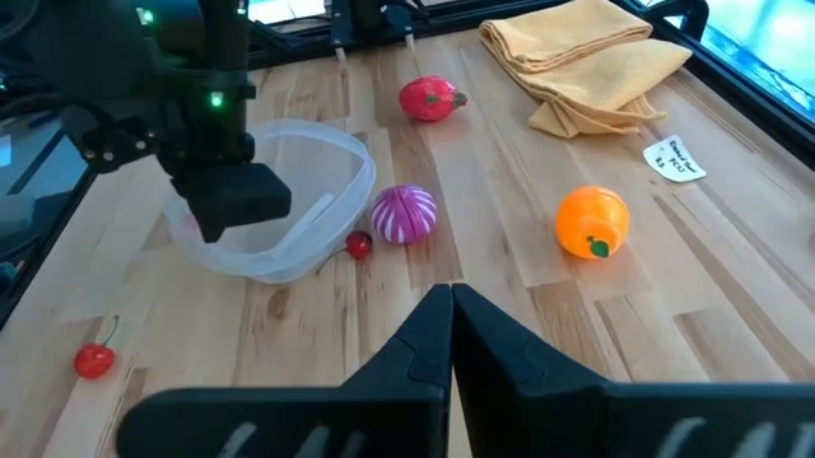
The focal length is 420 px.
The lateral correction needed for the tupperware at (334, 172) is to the left.
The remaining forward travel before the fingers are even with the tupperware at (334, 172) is 22 cm.
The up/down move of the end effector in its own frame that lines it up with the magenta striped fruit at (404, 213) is 5 cm down.
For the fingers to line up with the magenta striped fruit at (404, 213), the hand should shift 2 cm left.
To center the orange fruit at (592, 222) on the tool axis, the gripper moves 12 cm right and 5 cm down.
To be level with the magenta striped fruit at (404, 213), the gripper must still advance 24 cm.
